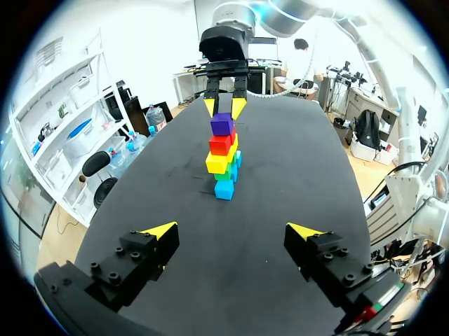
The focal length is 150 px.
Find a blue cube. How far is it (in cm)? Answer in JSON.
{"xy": [223, 187], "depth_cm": 28.4}
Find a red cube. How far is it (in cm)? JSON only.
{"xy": [220, 143], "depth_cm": 24.0}
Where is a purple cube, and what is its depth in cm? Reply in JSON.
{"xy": [222, 122], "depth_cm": 22.7}
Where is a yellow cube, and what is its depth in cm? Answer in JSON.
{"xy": [215, 162], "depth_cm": 25.2}
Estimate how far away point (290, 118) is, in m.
0.524
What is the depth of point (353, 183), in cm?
29.0
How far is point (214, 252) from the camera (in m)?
0.226
